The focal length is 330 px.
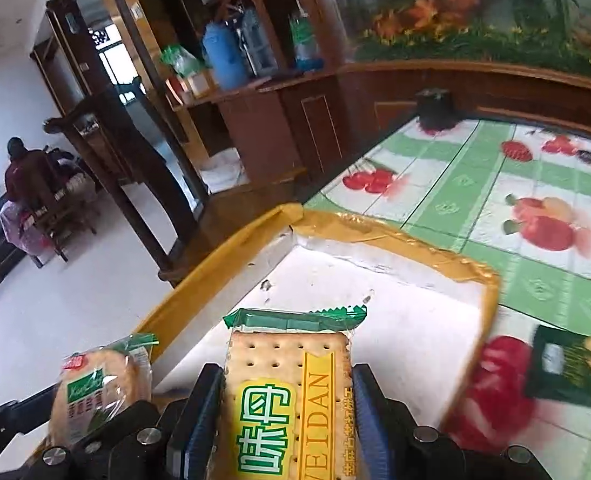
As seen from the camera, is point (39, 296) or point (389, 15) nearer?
point (389, 15)

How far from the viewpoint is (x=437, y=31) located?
34.69 inches

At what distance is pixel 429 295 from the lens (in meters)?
0.21

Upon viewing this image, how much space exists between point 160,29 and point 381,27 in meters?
1.23

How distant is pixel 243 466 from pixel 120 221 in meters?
2.89

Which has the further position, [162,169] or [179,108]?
[179,108]

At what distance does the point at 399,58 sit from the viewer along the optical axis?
3.364 feet

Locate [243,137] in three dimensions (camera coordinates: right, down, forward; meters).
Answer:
(-0.241, -0.489, 1.515)

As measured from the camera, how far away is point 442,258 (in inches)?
7.78

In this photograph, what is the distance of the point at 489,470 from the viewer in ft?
0.19

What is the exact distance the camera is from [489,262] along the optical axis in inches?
8.66

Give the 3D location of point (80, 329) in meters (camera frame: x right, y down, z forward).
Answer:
(-1.223, 0.469, 1.554)

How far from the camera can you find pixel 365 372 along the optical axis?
4.10 inches

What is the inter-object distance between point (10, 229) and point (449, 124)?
10.569 ft

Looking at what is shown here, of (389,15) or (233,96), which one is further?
(233,96)

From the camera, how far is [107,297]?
171.0cm

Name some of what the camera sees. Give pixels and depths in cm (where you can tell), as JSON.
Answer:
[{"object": "yellow-rimmed box", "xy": [487, 286], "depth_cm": 16.6}, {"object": "dark green packet", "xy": [586, 370]}, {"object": "rectangular Weidan packet", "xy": [284, 443], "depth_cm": 8.6}]

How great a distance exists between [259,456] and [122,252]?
233.8 cm
